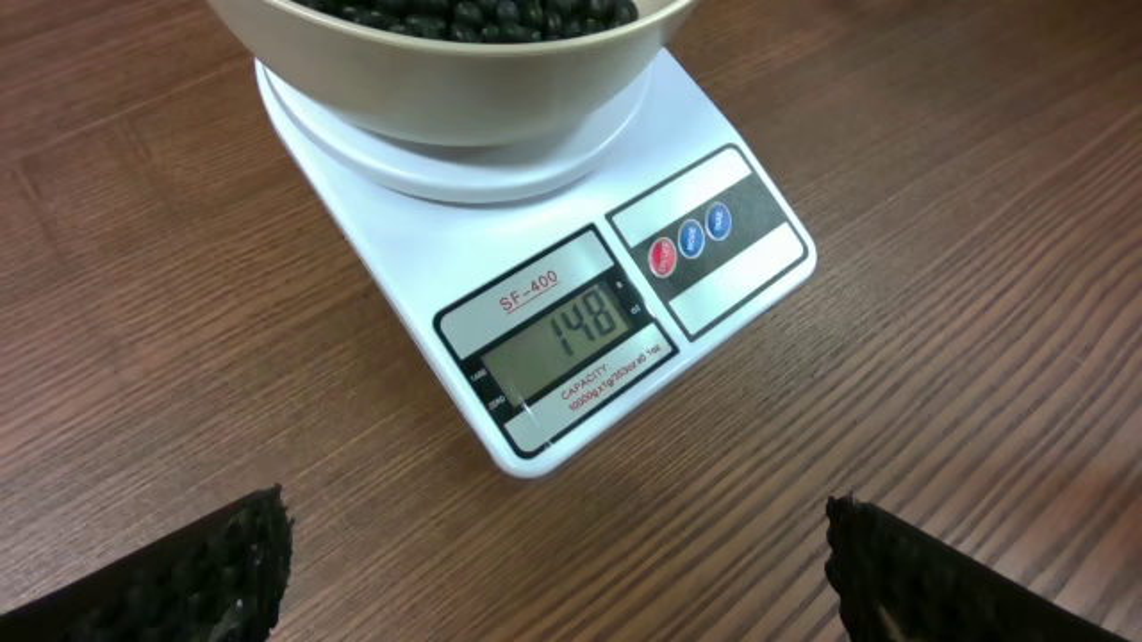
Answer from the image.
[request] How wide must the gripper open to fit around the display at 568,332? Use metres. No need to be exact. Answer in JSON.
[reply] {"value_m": 0.02}
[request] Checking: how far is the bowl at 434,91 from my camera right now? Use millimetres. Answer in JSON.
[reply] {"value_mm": 138}
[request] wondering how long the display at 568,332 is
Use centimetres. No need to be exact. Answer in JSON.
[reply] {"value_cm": 5}
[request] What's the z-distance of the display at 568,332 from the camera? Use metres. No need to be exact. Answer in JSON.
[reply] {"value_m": 0.20}
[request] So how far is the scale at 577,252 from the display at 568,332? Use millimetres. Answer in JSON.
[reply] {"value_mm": 29}
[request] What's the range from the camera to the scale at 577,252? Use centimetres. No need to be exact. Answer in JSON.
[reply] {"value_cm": 20}
